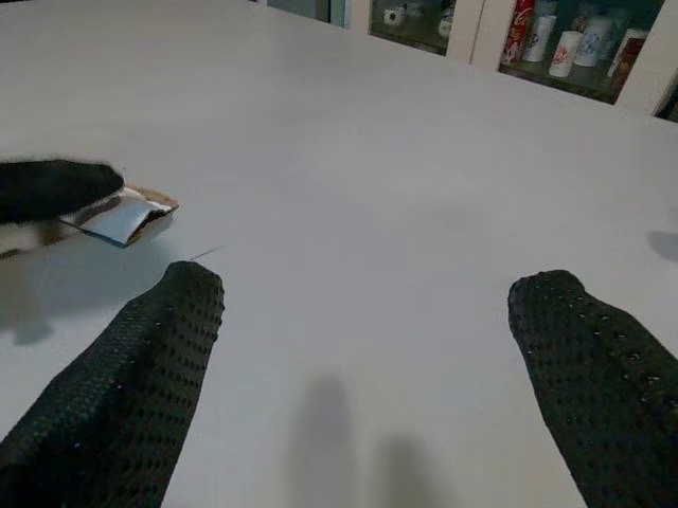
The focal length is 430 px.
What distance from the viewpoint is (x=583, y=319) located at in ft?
0.24

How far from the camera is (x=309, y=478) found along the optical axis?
0.15 meters

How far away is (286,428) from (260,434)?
0.01 m

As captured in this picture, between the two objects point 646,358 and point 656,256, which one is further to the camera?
point 656,256

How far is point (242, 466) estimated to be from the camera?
15.4 cm

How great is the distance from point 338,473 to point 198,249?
145mm

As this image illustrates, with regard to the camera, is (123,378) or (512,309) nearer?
(123,378)

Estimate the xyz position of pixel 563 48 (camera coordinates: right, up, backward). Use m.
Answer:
(0.451, 0.390, -0.847)

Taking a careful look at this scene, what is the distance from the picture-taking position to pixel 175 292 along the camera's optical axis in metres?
0.08

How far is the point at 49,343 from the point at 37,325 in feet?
0.05

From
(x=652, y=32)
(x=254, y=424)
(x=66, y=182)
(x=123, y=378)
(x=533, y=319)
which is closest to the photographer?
(x=123, y=378)

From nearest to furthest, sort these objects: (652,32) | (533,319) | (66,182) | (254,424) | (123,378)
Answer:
(123,378) → (533,319) → (254,424) → (66,182) → (652,32)

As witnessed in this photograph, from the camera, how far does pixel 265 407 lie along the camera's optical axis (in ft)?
0.57

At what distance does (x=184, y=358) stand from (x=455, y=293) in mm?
170

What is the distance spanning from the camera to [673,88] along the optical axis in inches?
29.19

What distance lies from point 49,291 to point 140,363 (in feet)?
0.63

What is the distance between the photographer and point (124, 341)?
6.7 cm

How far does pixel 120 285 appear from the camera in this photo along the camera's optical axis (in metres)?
0.22

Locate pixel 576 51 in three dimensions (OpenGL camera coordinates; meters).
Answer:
(0.477, 0.383, -0.844)

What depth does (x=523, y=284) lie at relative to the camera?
0.10m

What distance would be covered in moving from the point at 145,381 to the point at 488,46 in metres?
1.00

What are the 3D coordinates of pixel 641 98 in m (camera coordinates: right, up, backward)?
(0.541, 0.258, -0.756)

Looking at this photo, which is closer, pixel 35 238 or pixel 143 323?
pixel 143 323
